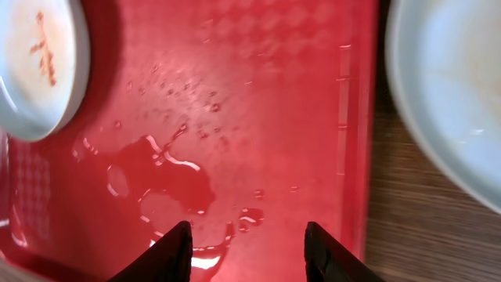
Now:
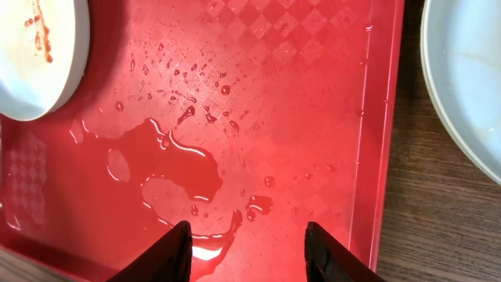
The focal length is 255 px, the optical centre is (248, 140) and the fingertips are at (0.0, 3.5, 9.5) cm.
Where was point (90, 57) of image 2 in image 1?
[91, 80]
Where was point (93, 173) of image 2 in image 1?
[94, 189]
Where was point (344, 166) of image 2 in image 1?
[329, 178]
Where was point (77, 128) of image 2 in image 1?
[79, 146]
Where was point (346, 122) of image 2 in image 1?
[329, 136]
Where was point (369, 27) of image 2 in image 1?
[345, 45]
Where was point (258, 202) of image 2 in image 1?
[250, 214]
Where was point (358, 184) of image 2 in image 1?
[344, 195]
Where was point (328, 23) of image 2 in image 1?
[308, 43]
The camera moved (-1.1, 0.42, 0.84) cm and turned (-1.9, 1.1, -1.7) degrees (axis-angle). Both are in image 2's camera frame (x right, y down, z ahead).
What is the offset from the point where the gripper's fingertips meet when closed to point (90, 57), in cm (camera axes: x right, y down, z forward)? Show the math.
Same point in image 1: (91, 80)
Lens distortion: small
Corrected for the turn = (91, 80) rotated by (1.9, -1.1, 1.7) degrees = (85, 65)
Disparity in y = 65 - 57 = 8 px, too small to triangulate
Depth ≈ 23.1 cm
Right of the camera ≈ -14.5 cm
Down from the camera ≈ -7.5 cm
Offset = (right, down, depth) - fingertips = (-14.5, -7.5, 23.1) - (0.0, 3.5, 9.5) = (-14.5, -11.0, 13.6) cm
Would closing now pinch that exact spot? no
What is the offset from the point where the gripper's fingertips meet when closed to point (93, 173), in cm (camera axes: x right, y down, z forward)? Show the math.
Same point in image 1: (94, 189)
Lens distortion: small
Corrected for the turn = (94, 189) rotated by (1.9, -1.1, 1.7) degrees = (87, 176)
Disparity in x = 87 - 93 = -6 px, too small to triangulate
Depth ≈ 23.9 cm
Right of the camera = (x - centre x) × depth / focal length = (93 - 248) × 23.9 / 255 = -14.5 cm
Down from the camera = (y - centre y) × depth / focal length = (173 - 140) × 23.9 / 255 = 3.1 cm
Offset = (right, down, depth) - fingertips = (-14.5, 3.1, 23.9) - (0.0, 3.5, 9.5) = (-14.5, -0.4, 14.4) cm
Would closing now pinch that exact spot? no
